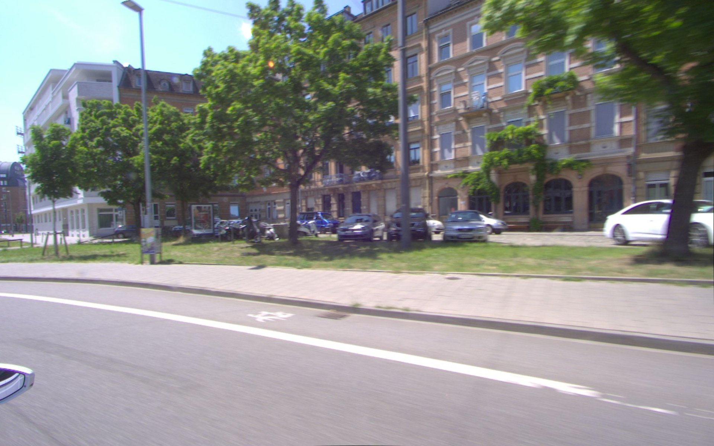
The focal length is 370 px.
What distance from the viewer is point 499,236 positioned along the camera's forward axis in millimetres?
20644

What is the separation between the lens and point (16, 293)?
8.87 m

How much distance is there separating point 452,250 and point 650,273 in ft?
18.6

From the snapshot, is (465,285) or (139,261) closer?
(465,285)

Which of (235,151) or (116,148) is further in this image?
(116,148)

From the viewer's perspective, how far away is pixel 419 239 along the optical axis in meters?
15.7

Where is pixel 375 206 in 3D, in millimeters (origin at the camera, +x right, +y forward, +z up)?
(1608, 33436, 2059)

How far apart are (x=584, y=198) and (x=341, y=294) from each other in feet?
69.2

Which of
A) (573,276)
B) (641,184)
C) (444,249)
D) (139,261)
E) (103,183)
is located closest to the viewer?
(573,276)

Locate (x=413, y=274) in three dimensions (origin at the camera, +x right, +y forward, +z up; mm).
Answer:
(1388, 9012, -1067)

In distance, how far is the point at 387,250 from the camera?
527 inches

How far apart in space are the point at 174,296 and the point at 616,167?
23.9 metres

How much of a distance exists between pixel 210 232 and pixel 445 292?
63.5 ft

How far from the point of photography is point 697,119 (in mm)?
6934

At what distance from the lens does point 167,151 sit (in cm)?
2263

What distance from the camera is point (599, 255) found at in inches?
372

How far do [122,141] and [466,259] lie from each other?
26533 millimetres

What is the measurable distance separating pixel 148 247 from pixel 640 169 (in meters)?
25.0

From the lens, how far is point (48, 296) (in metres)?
8.41

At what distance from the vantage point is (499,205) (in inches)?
1020

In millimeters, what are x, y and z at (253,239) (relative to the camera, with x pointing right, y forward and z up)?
(-5638, 19718, -477)

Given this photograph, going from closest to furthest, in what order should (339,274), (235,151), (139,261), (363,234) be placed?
(339,274) → (139,261) → (235,151) → (363,234)

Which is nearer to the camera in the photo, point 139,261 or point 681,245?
point 681,245
